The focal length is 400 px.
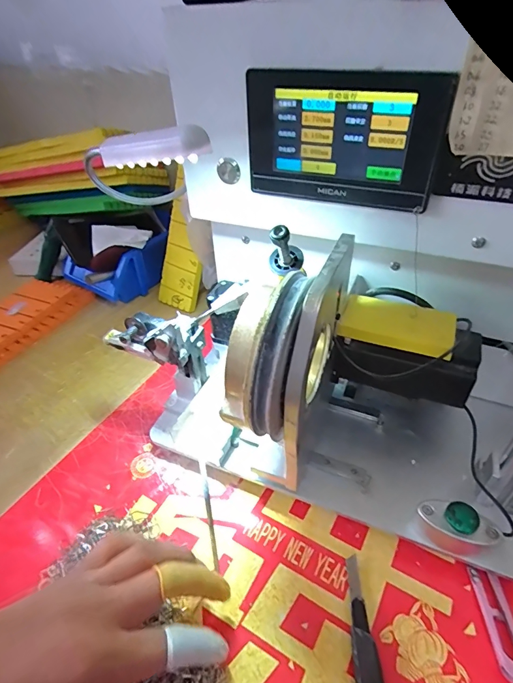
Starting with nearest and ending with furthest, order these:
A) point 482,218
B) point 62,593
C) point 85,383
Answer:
point 62,593 → point 482,218 → point 85,383

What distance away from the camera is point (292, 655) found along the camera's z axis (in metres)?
0.279

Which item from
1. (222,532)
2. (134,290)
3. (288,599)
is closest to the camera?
(288,599)

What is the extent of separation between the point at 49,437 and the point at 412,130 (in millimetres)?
438

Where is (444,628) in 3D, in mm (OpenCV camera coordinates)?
(135, 207, 286)

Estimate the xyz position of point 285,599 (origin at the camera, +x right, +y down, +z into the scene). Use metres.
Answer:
(0.022, 0.198, 0.305)

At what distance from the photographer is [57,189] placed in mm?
706

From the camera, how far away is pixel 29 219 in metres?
0.794

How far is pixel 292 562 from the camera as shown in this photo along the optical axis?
12.71 inches

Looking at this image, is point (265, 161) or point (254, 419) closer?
point (254, 419)

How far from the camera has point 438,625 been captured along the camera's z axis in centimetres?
28.8

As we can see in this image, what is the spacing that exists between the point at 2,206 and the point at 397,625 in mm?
974

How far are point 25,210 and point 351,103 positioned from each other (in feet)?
2.623

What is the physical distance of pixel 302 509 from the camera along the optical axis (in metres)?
0.356

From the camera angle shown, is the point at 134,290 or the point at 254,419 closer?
the point at 254,419

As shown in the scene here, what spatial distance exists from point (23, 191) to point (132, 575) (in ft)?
2.522

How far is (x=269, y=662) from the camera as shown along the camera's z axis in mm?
277

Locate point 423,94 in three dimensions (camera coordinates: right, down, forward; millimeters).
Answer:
(102, -151, 242)

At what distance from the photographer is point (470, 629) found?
284 millimetres

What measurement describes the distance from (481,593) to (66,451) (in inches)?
15.33

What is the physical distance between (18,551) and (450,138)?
450 millimetres

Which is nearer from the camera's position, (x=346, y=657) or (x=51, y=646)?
(x=51, y=646)

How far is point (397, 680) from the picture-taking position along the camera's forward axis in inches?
10.50
